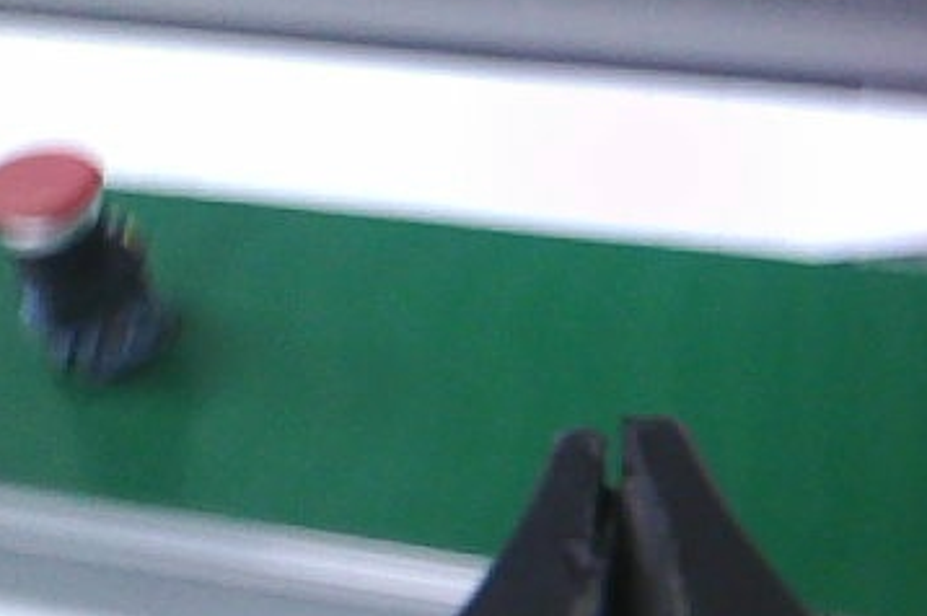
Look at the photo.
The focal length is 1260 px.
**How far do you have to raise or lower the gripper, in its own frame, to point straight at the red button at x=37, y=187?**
The gripper should go 7.1 centimetres down.

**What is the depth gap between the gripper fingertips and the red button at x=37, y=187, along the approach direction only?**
27.5 centimetres from the fingertips.

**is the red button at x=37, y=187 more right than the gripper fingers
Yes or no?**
no

